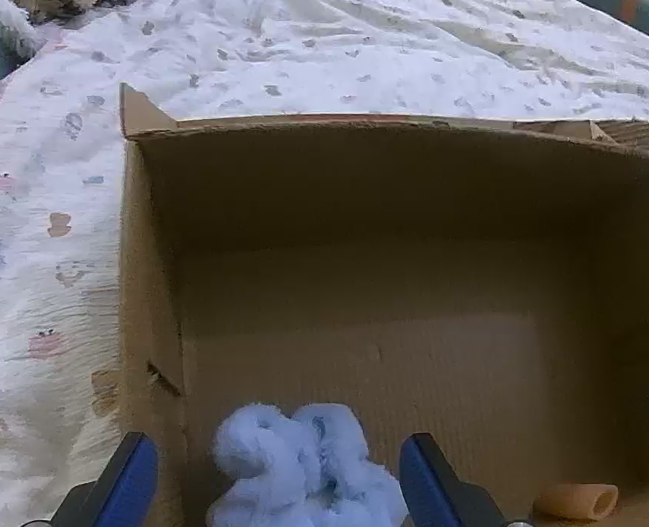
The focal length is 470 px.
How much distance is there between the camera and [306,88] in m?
0.56

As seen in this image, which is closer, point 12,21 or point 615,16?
point 12,21

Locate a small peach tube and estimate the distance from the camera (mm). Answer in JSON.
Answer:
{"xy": [577, 500], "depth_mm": 195}

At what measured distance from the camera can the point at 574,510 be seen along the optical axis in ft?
0.63

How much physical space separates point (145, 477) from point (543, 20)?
121.6cm

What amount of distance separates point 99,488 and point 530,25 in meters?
1.19

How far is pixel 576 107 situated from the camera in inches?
24.82

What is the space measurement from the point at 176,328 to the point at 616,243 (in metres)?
0.28

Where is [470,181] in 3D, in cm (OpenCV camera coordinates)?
(7.3, -4.2, 22.4)

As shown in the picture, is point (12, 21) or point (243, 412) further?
point (12, 21)

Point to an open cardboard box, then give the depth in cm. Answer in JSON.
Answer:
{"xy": [405, 164], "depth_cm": 20.6}

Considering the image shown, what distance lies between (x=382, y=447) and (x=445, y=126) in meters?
0.16

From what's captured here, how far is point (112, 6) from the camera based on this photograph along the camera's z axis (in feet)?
2.46

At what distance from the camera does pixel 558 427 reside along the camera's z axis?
24.4 cm

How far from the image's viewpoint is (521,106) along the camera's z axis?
59.0 centimetres

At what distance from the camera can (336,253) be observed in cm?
27.0

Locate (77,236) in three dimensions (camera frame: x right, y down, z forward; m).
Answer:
(-0.187, -0.024, 0.321)

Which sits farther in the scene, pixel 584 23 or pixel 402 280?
pixel 584 23

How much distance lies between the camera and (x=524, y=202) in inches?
9.79
